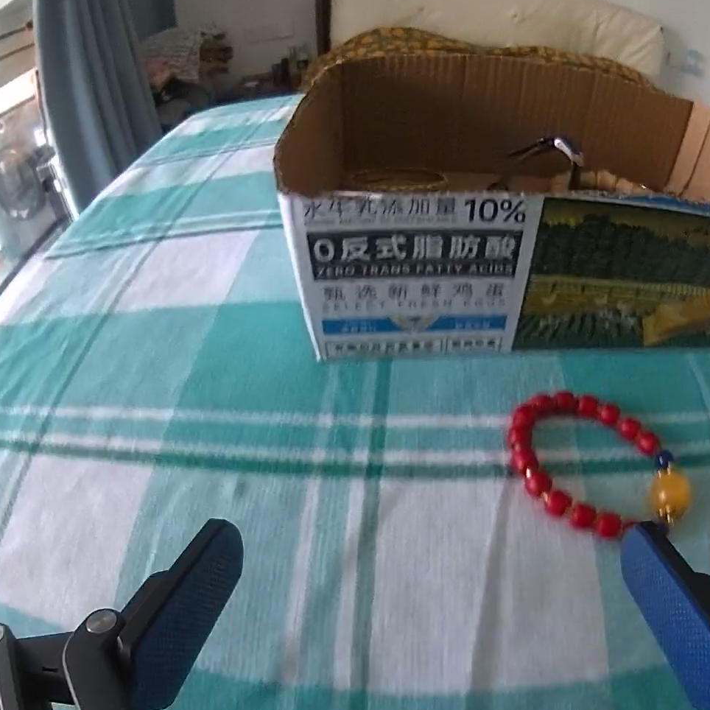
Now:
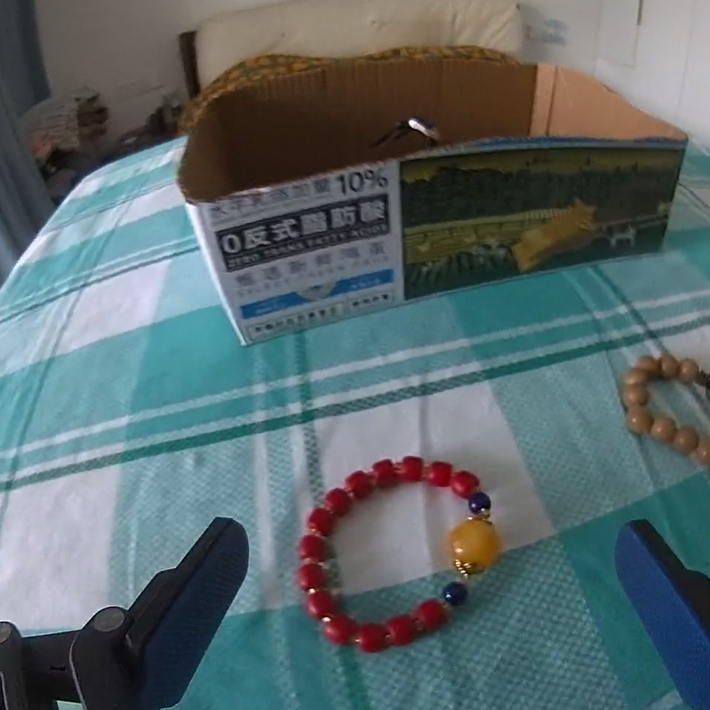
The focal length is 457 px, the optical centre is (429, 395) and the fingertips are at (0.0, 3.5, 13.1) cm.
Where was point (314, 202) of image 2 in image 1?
[433, 223]
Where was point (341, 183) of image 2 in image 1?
[470, 207]
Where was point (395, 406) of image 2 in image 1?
[476, 485]
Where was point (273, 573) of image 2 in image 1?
[296, 646]
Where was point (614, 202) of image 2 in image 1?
out of view
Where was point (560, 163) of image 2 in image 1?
out of view
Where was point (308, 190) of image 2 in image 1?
[429, 208]
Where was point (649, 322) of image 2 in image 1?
out of view
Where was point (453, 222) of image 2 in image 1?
[588, 278]
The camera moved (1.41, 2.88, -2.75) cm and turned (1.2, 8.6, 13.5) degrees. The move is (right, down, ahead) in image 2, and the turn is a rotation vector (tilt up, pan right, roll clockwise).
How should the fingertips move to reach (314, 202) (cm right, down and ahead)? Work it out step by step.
Match in image 1: (433, 223)
Lens distortion: too large to triangulate
Depth by eye ≈ 17.3 cm
Right of the camera ≈ -4.8 cm
Down from the camera ≈ -8.0 cm
Offset = (right, down, depth) - fingertips = (-4.8, -8.0, 17.3) - (0.0, 3.5, 13.1) = (-4.8, -11.5, 4.2) cm
If I closed now, would that point be between the fingertips? no
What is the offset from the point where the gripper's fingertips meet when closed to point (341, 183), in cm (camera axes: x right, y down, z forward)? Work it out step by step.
Match in image 1: (470, 207)
Lens distortion: too large to triangulate
Depth by eye ≈ 17.0 cm
Right of the camera ≈ -3.6 cm
Down from the camera ≈ -8.7 cm
Offset = (right, down, depth) - fingertips = (-3.6, -8.7, 17.0) - (0.0, 3.5, 13.1) = (-3.6, -12.2, 3.9) cm
If I closed now, would that point be between the fingertips? no
